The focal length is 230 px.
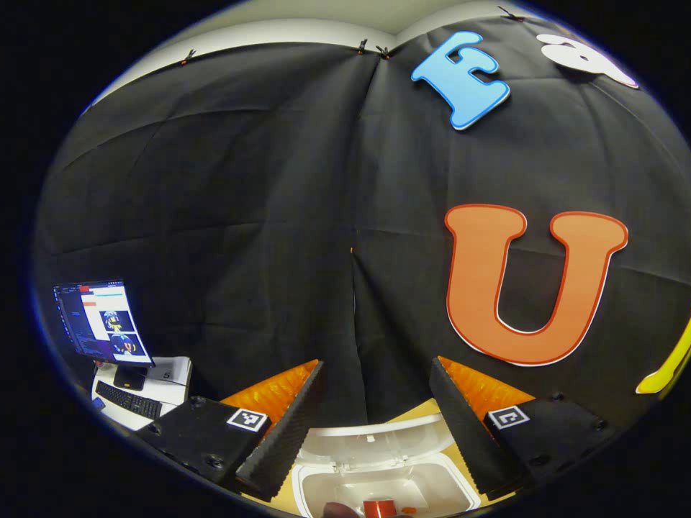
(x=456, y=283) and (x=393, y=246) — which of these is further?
(x=393, y=246)

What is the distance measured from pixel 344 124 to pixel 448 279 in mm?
522

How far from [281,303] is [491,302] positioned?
1.692ft

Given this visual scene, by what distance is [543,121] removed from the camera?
0.186 metres

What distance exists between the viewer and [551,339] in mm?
213

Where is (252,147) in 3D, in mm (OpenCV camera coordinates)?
(-259, -329, 505)

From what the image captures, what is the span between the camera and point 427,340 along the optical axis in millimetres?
436

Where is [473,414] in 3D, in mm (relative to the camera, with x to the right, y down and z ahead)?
(49, 73, 63)

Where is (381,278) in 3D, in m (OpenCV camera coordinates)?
(0.086, 0.054, 0.539)

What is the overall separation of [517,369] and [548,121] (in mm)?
465

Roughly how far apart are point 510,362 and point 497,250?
0.217 m

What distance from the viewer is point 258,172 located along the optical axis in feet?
1.730

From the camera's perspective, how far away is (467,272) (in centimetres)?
35.1

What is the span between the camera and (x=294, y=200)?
55.7 cm

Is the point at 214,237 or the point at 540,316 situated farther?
the point at 214,237

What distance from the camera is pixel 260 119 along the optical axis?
19.13 inches

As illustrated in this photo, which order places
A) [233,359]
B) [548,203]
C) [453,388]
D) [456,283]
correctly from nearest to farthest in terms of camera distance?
[453,388]
[548,203]
[456,283]
[233,359]

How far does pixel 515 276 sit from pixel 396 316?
11.96 inches

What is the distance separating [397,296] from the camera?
50.2 cm

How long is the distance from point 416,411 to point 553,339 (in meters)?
0.530

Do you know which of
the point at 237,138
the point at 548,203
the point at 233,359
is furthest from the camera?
the point at 233,359

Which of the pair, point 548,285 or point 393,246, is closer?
point 548,285

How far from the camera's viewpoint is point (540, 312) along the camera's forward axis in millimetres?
236
